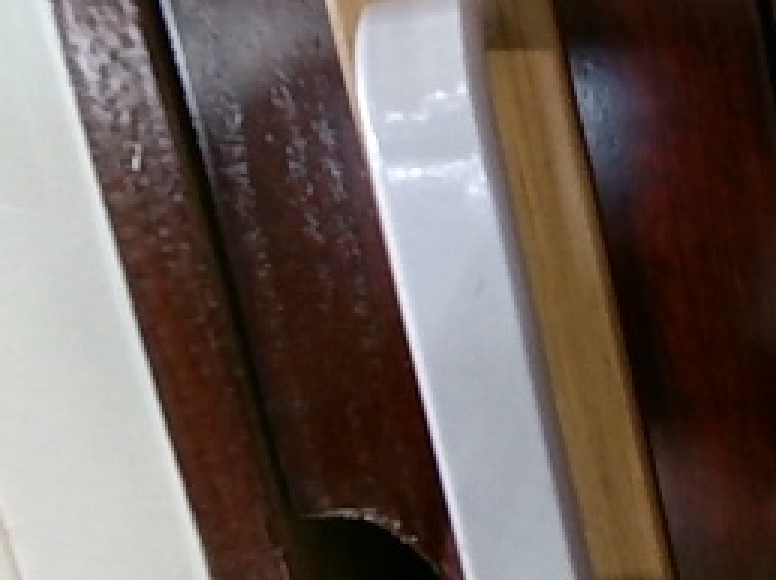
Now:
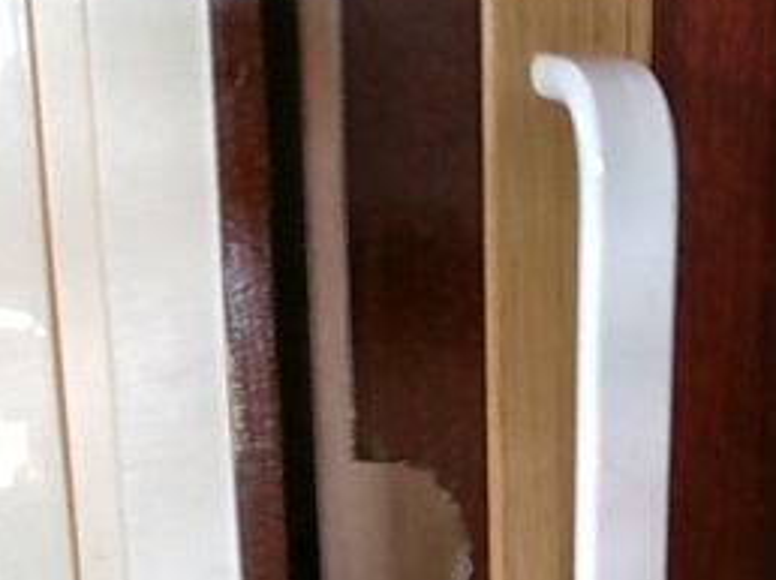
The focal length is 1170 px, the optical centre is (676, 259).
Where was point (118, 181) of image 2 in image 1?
out of view
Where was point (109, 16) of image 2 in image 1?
out of view
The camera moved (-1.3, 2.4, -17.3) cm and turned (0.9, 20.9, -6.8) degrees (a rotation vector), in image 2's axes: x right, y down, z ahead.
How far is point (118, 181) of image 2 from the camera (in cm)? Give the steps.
Match in image 1: out of view, so can't triangulate
Estimated depth ≈ 29.4 cm
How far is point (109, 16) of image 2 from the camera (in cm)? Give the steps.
Match in image 1: out of view, so can't triangulate
Estimated depth ≈ 28.5 cm
